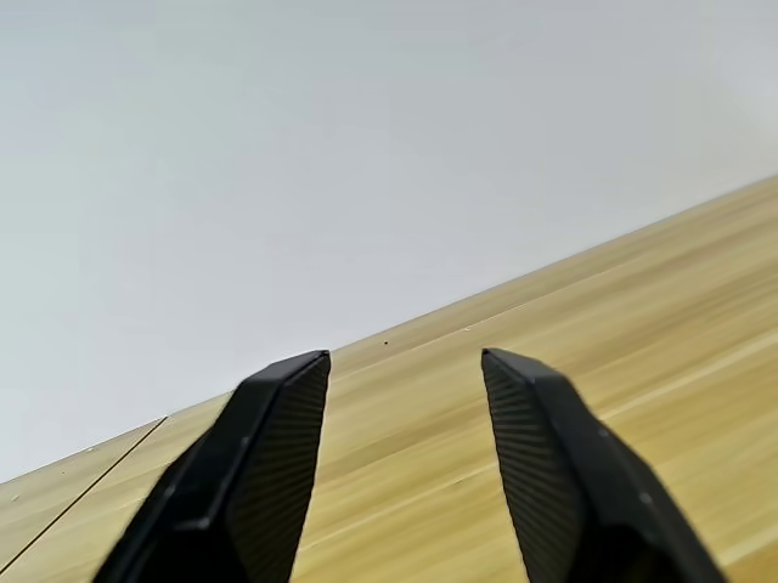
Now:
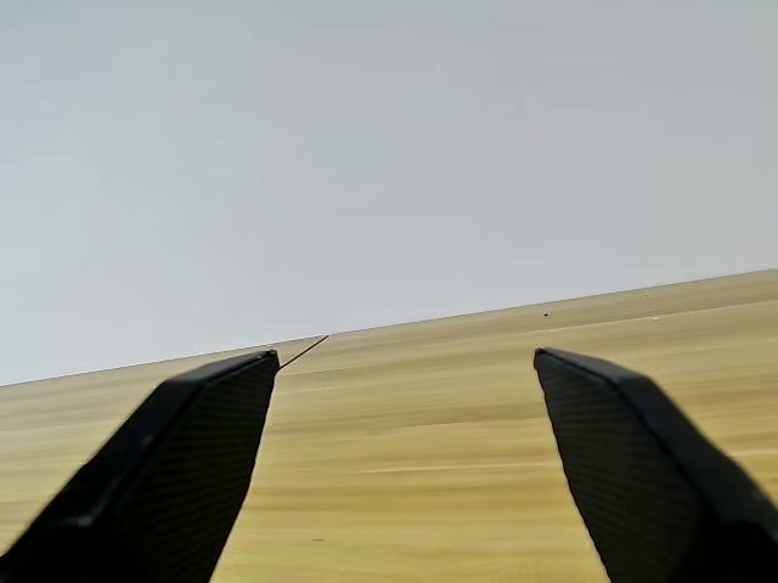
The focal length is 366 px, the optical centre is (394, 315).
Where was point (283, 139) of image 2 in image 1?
[28, 208]
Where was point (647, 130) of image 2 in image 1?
[414, 158]
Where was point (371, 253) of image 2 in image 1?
[177, 316]
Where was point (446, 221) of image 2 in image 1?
[254, 267]
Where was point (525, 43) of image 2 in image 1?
[283, 86]
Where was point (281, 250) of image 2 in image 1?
[59, 337]
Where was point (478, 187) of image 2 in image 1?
[277, 228]
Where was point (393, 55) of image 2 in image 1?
[143, 104]
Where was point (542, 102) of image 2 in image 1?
[316, 141]
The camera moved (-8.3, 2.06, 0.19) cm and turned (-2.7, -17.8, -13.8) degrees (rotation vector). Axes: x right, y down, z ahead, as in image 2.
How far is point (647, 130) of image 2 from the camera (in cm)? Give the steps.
Same point in image 1: (414, 158)
Lens distortion: small
Without the rotation = (414, 158) rotated by (2.7, 17.8, 13.8) degrees = (580, 147)
Disparity in x = 580 - 647 = -67 px
Pixels from centre = 580 - 394 = 186 px
Depth = (focal length * move right - pixels from centre * move ahead) / disparity = (366 * (-8.3) - 186 * 0.19) / (-67) = (-3037.8 - 35.34) / (-67) = -3073.14 / (-67) = 45.9 cm
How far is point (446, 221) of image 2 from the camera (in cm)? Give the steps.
Same point in image 1: (254, 267)
Lens distortion: small
Without the rotation = (254, 267) rotated by (2.7, 17.8, 13.8) degrees = (389, 236)
Disparity in x = 389 - 446 = -57 px
Pixels from centre = 389 - 394 = -5 px
Depth = (focal length * move right - pixels from centre * move ahead) / disparity = (366 * (-8.3) - (-5) * 0.19) / (-57) = (-3037.8 - (-0.95)) / (-57) = -3036.85 / (-57) = 53.3 cm
